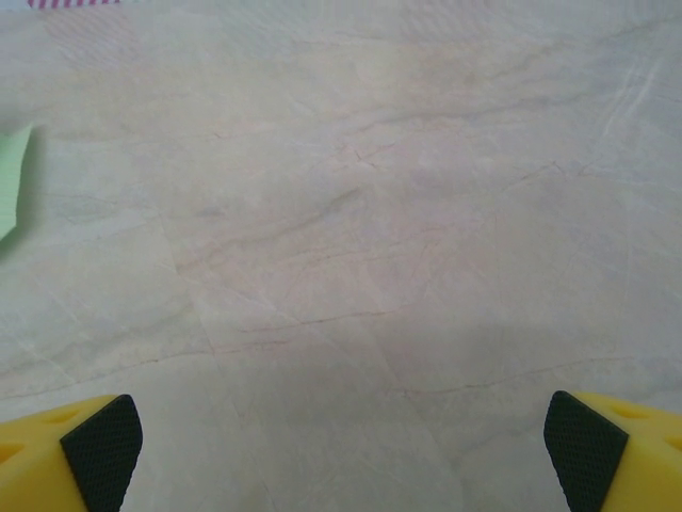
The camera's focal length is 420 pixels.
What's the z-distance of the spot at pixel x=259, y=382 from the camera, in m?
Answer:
Maybe 0.157 m.
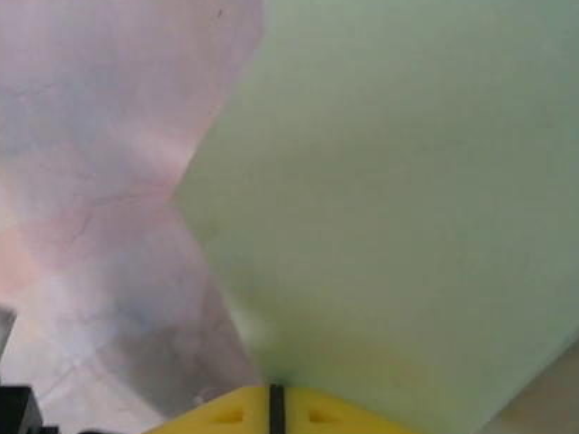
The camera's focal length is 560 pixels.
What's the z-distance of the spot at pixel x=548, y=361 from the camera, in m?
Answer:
Maybe 0.075 m.
